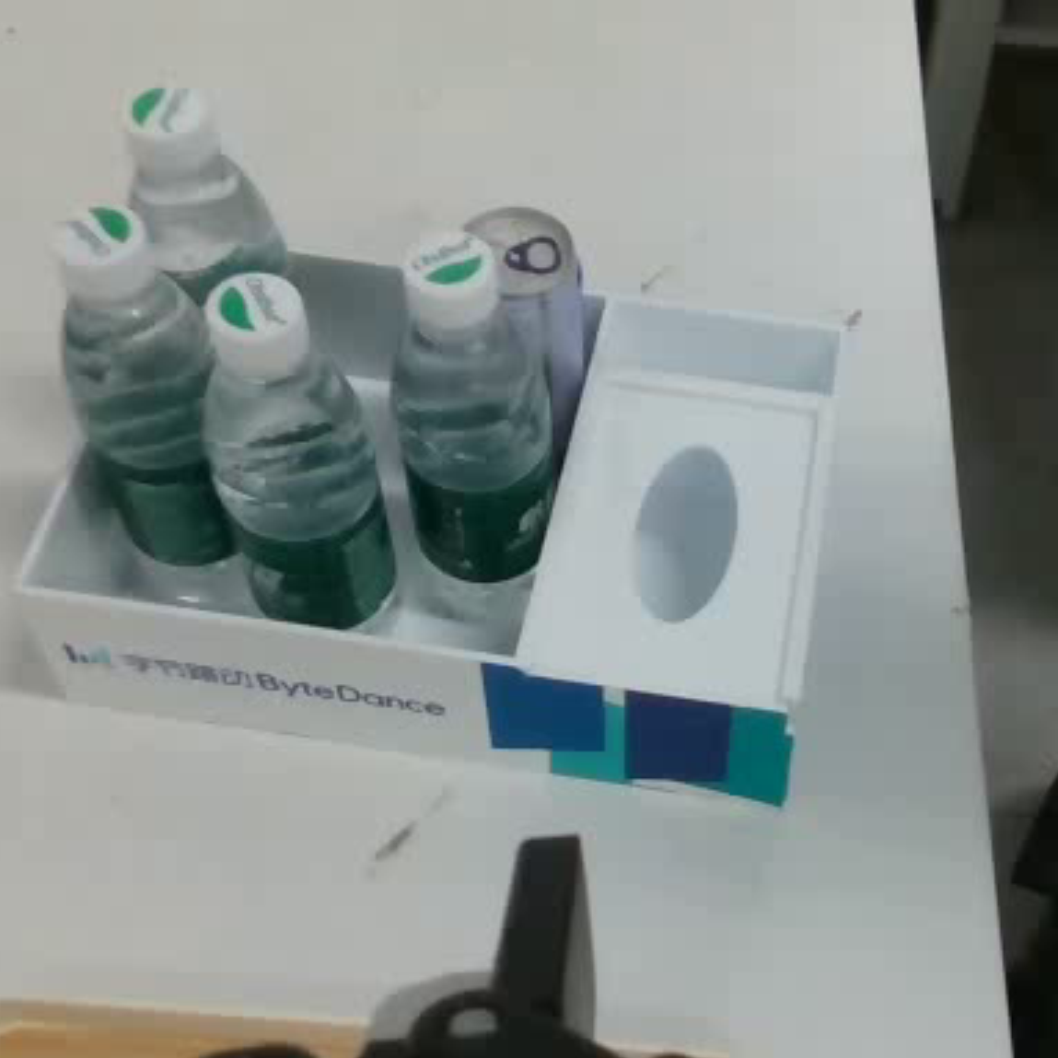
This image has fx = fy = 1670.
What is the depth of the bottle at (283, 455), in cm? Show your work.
Real size ≈ 5.5 cm
Endpoints: (216, 477), (363, 429)
Apparent size = √((363 - 216)² + (477 - 429)²) = 155 px
Depth = focal length · real size / apparent size = 1670 · 5.5 / 155 = 59.3 cm
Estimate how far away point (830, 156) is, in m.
0.89
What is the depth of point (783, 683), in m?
0.62
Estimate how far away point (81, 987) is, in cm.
62.8
